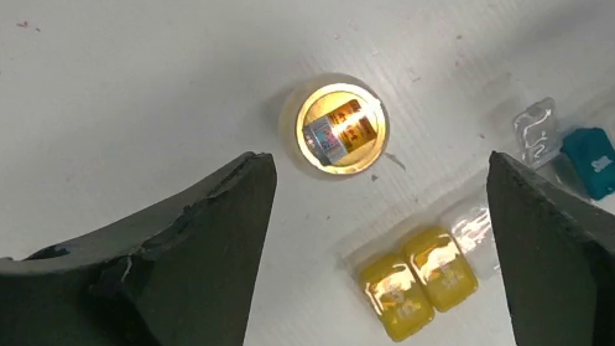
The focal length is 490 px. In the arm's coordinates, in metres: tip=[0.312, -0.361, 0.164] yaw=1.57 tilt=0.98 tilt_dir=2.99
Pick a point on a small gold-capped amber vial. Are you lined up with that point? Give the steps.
Small gold-capped amber vial: at (395, 294)
Spot straight below the gripper: (354, 159)
Offset right in the image ≈ 0.035 m
Offset up in the image ≈ -0.075 m
Image right, in the arm's axes = (cos(yaw), sin(yaw)) = (cos(1.57), sin(1.57)) = (0.001, 1.000)
Image up, in the arm's axes = (-sin(yaw), cos(yaw)) = (-1.000, 0.001)
Move = offset right × image right + offset up × image up = 0.035 × (0.001, 1.000) + (-0.075) × (-1.000, 0.001) = (0.075, 0.035) m
Goal = tip + move = (0.312, -0.361) + (0.075, 0.035) = (0.387, -0.326) m
Length of the move = √(0.075² + 0.035²) = 0.083 m
Lined up (within 0.02 m)? 0.083 ≥ 0.02, so no
